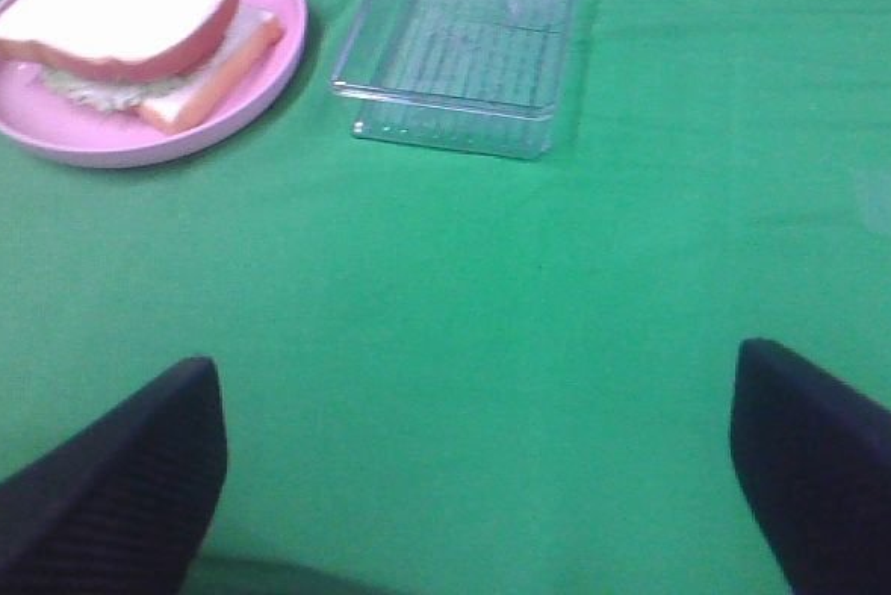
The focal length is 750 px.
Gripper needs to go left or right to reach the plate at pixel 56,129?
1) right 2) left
2
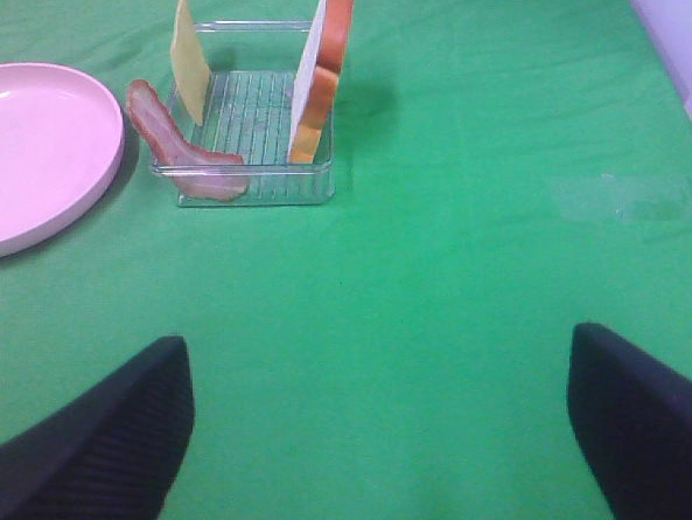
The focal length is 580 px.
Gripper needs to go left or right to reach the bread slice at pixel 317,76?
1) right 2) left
2
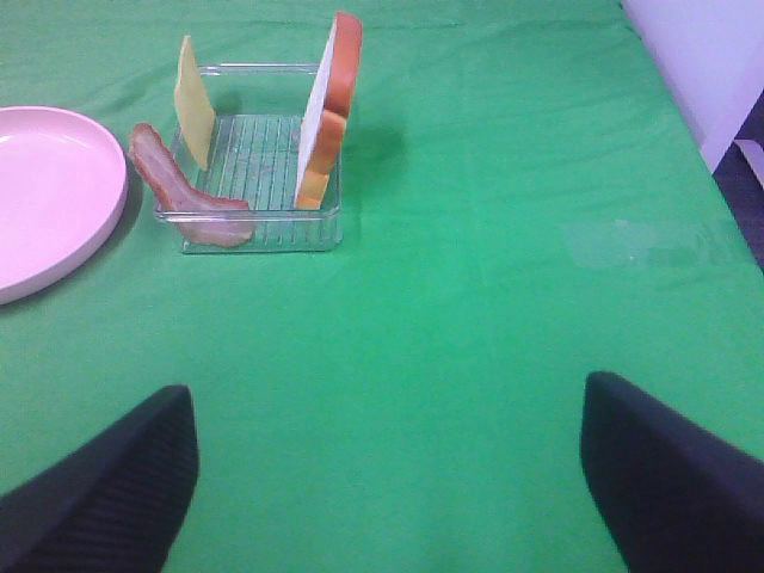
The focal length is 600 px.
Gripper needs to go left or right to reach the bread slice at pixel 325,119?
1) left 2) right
1
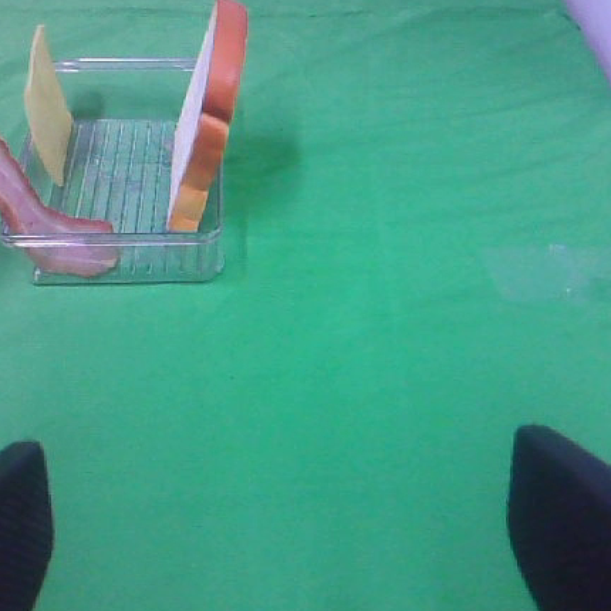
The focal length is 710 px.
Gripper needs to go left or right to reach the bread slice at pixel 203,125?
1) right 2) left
2
